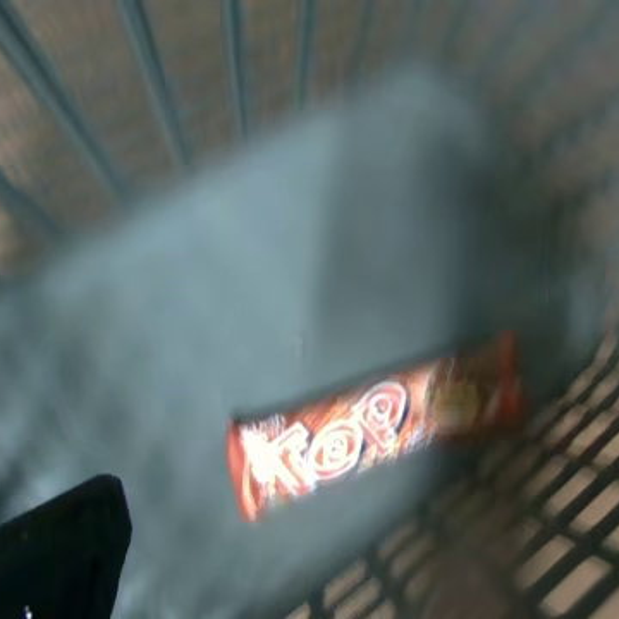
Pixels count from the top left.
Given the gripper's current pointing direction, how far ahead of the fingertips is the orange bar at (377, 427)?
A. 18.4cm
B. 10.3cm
A.
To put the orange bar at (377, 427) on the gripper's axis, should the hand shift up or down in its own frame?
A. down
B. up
A.
